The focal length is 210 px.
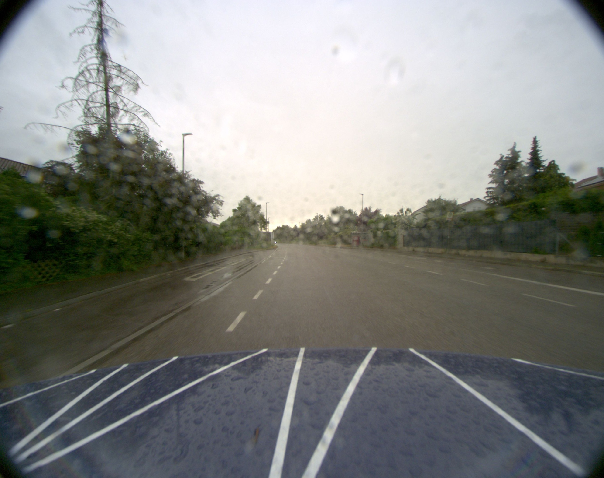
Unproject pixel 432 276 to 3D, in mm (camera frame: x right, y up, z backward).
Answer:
(5356, -1458, -8792)

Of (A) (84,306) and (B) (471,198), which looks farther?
(B) (471,198)

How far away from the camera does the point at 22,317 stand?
420 cm

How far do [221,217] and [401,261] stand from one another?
11995 millimetres

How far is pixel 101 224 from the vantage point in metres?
7.77

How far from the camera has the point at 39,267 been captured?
23.7 feet

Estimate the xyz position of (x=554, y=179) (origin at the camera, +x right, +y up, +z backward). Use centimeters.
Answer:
(3104, 764, -2624)

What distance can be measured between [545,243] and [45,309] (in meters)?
18.4

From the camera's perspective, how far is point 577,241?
364 inches

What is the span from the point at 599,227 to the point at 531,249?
8.27ft

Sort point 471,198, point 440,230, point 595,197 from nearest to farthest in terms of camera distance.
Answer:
1. point 595,197
2. point 440,230
3. point 471,198

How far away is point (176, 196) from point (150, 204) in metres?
1.34

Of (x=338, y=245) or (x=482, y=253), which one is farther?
(x=338, y=245)

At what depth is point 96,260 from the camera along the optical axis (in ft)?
25.7

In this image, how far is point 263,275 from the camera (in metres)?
10.3

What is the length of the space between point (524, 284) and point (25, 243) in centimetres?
1659

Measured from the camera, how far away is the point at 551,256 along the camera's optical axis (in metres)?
10.1

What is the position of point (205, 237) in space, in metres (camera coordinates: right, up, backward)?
(-7.82, 0.27, -16.93)

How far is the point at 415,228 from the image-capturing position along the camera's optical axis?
72.4 feet

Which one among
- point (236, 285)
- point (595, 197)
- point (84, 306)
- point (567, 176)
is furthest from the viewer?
point (567, 176)

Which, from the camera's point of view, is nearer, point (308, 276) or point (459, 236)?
point (308, 276)

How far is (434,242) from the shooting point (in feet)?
60.8

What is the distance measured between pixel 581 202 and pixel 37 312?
19.3 m
